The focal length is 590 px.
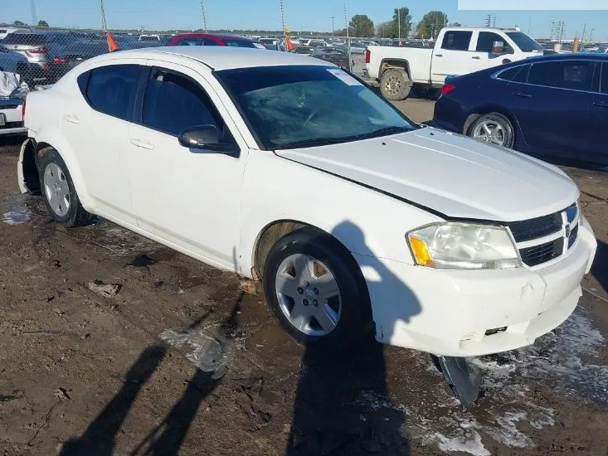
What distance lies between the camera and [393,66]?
16.2 meters

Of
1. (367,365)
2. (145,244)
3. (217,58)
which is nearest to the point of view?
(367,365)

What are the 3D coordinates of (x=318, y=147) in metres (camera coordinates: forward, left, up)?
(3.69, -0.09, 0.50)

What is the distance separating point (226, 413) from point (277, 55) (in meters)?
2.88

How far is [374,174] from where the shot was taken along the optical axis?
3.29 m

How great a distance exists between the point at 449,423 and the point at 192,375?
4.62 ft

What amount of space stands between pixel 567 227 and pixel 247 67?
237cm

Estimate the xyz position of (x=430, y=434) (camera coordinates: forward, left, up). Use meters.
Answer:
(2.85, -0.62, -1.01)

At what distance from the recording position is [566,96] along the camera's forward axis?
306 inches

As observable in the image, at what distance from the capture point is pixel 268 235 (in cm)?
366

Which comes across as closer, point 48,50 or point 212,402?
point 212,402

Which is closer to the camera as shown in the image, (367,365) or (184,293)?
(367,365)

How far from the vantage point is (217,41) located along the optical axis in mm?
13890

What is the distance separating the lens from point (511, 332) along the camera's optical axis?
3.09 metres

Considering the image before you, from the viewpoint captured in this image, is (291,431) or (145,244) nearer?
(291,431)

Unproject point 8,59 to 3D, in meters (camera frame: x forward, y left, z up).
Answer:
(13.95, 7.04, 4.02)

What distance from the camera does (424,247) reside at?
9.57 feet

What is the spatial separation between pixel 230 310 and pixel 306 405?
119 cm

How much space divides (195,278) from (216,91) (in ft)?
4.85

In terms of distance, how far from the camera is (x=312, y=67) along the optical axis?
457 centimetres

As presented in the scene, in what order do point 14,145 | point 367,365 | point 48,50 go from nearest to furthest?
point 367,365 < point 14,145 < point 48,50

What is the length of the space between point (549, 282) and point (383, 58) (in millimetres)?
14162

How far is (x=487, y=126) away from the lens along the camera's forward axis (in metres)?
8.48
